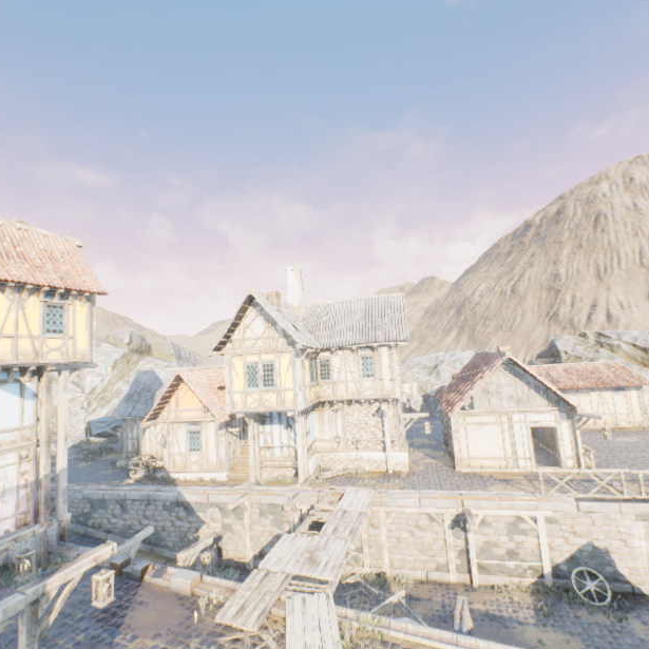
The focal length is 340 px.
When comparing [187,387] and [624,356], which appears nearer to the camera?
[187,387]

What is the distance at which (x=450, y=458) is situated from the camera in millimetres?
19744

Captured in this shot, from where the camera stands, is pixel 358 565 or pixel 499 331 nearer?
pixel 358 565

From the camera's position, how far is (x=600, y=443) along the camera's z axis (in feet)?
67.6

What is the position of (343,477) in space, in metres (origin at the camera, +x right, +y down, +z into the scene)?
(1.03, 8.21, 18.13)

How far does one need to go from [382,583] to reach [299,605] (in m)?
7.43

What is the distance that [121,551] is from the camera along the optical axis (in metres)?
12.3

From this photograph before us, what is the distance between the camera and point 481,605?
12790 mm

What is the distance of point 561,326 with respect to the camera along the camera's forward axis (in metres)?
54.1

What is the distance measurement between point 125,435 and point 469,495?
22.2 meters

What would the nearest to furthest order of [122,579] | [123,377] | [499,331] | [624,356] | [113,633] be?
[113,633] < [122,579] < [624,356] < [123,377] < [499,331]

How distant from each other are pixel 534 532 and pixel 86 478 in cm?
2473

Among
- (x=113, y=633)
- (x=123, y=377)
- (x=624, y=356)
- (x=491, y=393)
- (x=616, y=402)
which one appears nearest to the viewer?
(x=113, y=633)

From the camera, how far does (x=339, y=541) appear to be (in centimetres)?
1137

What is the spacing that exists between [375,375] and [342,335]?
2952 mm

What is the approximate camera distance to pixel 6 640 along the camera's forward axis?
8.52 meters

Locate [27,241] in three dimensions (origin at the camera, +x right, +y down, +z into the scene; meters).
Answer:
(-12.48, -3.50, 14.31)

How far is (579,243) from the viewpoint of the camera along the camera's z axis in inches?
2648

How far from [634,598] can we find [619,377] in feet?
54.7

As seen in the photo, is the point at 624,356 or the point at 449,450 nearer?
the point at 449,450

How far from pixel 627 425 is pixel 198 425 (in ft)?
95.4

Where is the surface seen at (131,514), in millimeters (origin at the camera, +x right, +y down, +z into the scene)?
(-10307, 10165, 18208)

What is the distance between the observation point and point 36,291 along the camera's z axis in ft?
42.8
